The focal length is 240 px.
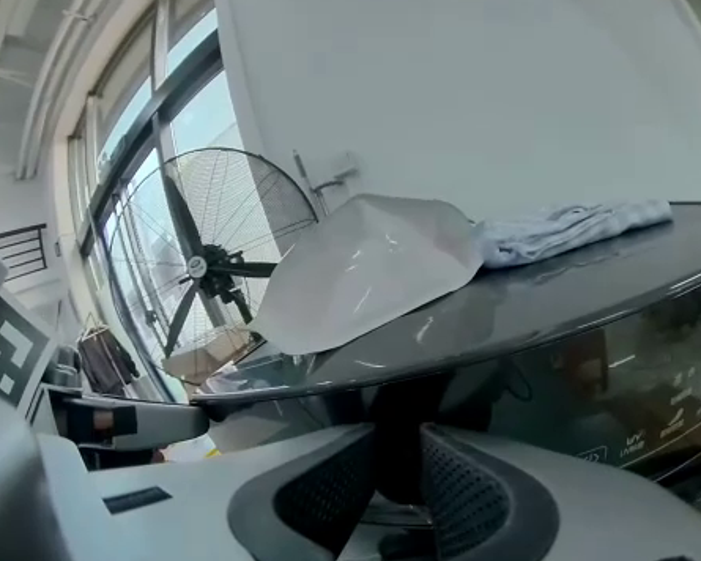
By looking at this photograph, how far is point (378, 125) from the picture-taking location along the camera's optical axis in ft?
2.485

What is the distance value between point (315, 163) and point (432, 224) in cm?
80.6

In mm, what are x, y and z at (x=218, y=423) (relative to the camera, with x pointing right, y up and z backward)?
(-105, -104, -158)

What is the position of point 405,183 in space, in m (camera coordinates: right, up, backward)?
(0.175, 0.330, -0.768)

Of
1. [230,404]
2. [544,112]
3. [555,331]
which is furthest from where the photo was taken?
[544,112]

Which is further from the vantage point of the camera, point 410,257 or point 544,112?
point 544,112

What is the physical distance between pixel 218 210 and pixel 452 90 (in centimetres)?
89.5

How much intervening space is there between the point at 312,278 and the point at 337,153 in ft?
2.654

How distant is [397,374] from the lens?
0.327 ft

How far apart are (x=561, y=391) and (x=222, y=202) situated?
982 mm

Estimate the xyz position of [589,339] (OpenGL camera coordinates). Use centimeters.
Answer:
(8.7, -2.0, -5.8)

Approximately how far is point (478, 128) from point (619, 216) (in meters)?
0.715

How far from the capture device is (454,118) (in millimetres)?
669

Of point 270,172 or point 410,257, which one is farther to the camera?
point 270,172

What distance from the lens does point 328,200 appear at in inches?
34.31

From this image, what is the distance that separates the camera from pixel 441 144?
2.300 feet

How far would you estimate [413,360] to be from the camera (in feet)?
0.338

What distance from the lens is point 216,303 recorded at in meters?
1.582

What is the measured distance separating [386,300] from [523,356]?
0.312 ft

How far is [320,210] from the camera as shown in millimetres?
870

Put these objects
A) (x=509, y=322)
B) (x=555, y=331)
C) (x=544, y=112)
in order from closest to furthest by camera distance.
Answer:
(x=555, y=331) < (x=509, y=322) < (x=544, y=112)

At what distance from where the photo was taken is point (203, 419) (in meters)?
0.162

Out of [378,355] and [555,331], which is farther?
[378,355]
